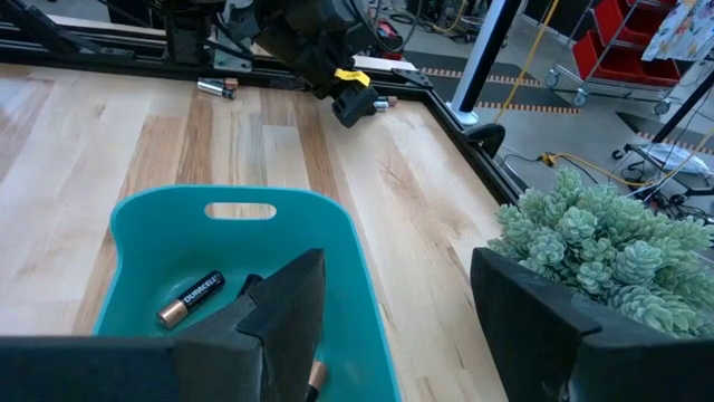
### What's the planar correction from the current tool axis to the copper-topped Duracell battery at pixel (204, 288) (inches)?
4.8 left, then 3.5 down

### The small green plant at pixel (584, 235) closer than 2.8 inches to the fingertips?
no

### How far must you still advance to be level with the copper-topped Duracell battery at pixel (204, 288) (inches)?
4.7

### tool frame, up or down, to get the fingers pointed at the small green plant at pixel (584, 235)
down

